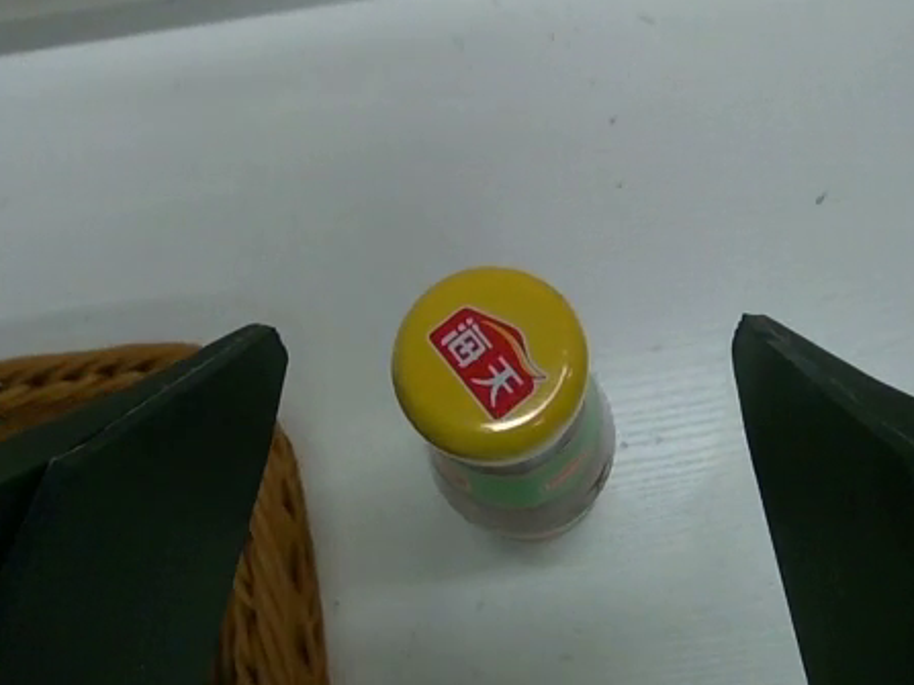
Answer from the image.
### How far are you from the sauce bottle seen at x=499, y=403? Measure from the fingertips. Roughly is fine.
Approx. 2 centimeters.

